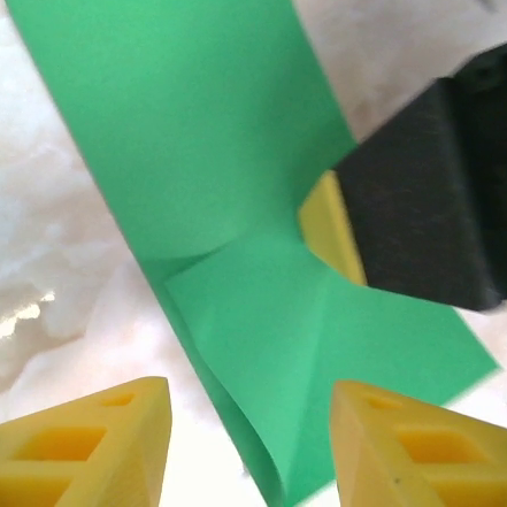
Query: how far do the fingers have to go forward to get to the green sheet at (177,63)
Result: 0.097 m.
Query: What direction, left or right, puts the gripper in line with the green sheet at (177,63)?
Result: Left.
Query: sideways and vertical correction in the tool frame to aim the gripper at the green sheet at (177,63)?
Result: Left: 0.026 m and up: 0.057 m.
